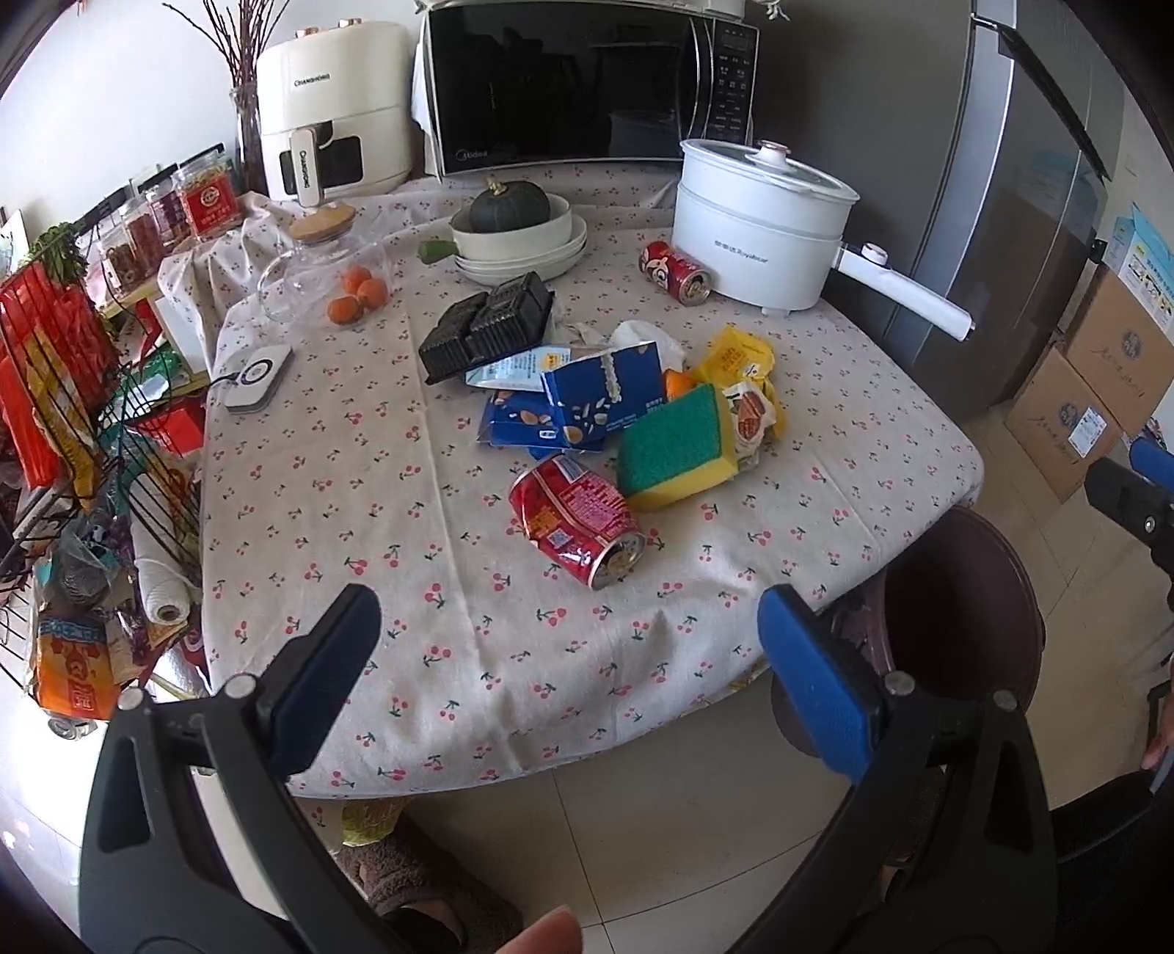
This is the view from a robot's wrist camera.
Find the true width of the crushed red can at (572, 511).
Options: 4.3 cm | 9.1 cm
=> 9.1 cm
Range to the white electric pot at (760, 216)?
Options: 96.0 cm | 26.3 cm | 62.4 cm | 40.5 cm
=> 40.5 cm
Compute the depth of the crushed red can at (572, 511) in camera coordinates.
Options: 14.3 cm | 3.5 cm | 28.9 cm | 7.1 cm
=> 28.9 cm
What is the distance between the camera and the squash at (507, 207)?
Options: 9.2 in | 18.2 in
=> 18.2 in
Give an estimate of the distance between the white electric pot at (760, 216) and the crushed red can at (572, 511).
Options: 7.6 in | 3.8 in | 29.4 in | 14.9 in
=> 14.9 in
